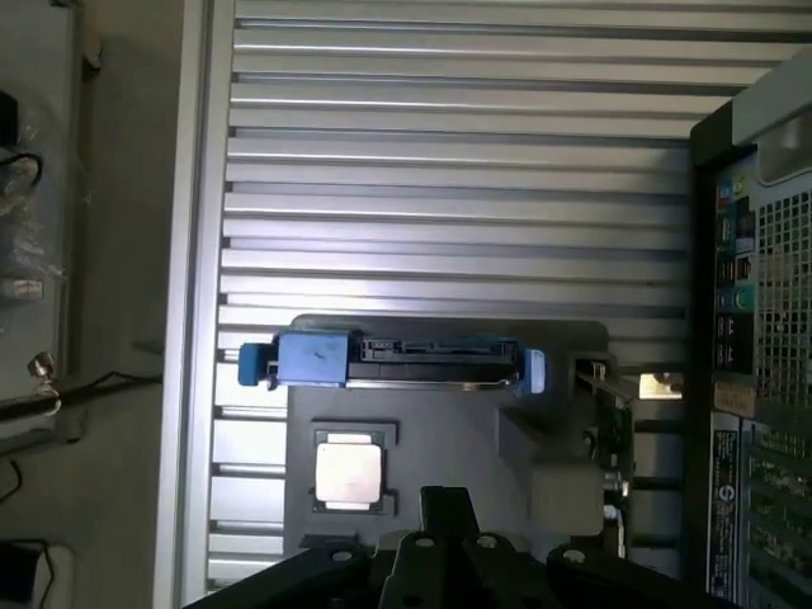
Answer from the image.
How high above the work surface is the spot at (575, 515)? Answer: 14.7cm
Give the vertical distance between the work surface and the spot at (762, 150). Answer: 6.2cm
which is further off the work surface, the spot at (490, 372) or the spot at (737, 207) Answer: The spot at (490, 372)
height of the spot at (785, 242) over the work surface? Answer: 8.1cm
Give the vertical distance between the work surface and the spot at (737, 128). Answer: 6.3cm
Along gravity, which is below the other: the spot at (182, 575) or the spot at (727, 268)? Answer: The spot at (182, 575)
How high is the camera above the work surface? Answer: 35.1cm
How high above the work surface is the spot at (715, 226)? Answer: 2.4cm
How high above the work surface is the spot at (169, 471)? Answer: 0.0cm
